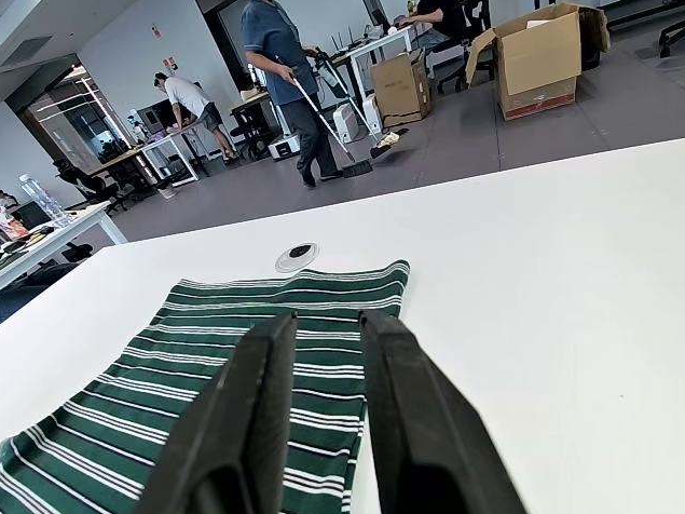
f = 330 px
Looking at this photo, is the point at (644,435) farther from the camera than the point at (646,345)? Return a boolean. false
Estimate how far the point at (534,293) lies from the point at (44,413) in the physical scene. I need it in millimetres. 494 mm
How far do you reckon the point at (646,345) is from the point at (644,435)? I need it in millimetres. 59 mm
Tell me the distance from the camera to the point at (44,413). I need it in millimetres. 335 mm
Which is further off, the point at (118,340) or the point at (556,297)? the point at (118,340)
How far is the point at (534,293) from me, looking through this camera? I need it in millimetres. 249 mm
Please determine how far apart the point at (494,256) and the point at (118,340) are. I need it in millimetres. 447 mm
